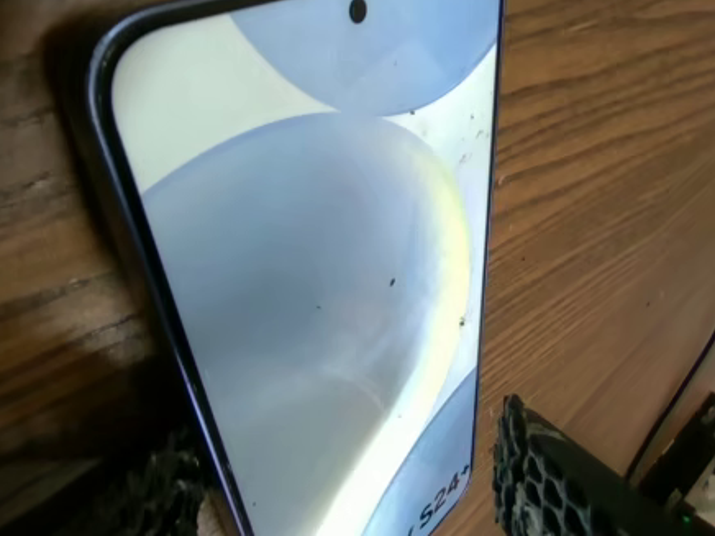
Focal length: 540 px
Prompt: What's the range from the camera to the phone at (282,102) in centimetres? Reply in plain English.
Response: Around 7.2 cm.

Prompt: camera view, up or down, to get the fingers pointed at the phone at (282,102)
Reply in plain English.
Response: Up, toward the phone at (282,102).

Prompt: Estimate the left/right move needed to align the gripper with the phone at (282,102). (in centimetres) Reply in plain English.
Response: That's 0.9 cm to the left.

